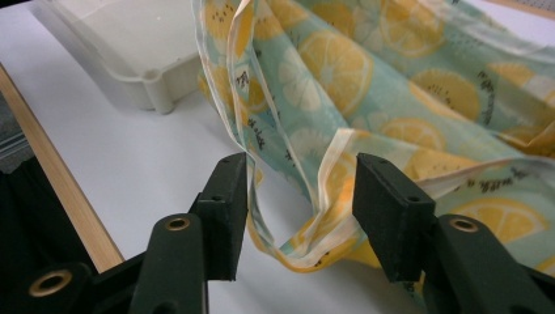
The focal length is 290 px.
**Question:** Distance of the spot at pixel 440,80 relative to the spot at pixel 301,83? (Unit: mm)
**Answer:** about 93mm

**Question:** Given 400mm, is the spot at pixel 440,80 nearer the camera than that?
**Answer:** yes

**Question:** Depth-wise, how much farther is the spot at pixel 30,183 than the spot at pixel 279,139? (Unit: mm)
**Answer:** about 88mm

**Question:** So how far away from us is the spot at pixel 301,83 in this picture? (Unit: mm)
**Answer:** about 166mm

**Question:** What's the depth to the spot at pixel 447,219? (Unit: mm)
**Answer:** about 67mm

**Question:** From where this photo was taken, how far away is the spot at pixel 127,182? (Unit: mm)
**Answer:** about 205mm

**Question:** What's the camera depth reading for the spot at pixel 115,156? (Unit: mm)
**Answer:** about 221mm

